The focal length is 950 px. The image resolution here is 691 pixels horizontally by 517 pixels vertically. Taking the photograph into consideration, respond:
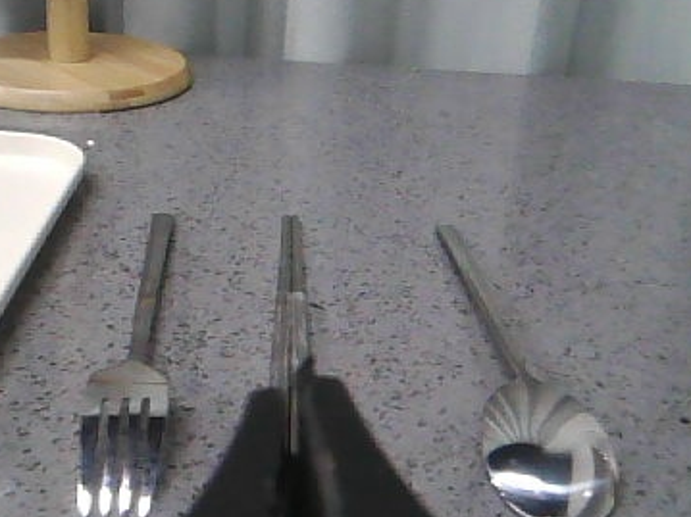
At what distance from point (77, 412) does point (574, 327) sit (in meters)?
0.177

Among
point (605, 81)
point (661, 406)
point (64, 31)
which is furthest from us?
point (605, 81)

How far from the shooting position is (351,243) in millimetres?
397

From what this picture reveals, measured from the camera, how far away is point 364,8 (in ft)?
2.128

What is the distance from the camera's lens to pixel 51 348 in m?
0.305

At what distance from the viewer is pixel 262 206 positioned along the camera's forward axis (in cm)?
42.1

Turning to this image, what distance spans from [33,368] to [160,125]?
236mm

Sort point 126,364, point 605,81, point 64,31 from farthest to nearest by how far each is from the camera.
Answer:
point 605,81 → point 64,31 → point 126,364

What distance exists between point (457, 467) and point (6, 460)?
123mm

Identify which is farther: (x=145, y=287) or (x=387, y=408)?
(x=145, y=287)

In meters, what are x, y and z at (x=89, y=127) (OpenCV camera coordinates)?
(-0.136, -0.069, 0.493)

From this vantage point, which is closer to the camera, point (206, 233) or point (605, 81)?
point (206, 233)

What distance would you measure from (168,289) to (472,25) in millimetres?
391

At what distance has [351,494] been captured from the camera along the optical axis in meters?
0.087

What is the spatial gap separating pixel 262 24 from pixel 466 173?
24.4 centimetres

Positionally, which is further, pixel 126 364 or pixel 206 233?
pixel 206 233

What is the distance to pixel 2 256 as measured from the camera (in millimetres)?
354

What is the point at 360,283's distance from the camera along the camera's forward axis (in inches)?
14.34

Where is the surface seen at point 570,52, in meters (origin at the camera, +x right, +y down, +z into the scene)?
(0.159, -0.146, 0.675)

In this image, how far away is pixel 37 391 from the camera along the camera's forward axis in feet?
0.930

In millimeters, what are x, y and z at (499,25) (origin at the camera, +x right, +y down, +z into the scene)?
(107, -162, 659)

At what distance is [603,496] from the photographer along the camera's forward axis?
26.4 cm

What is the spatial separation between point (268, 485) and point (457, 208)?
35.7 centimetres
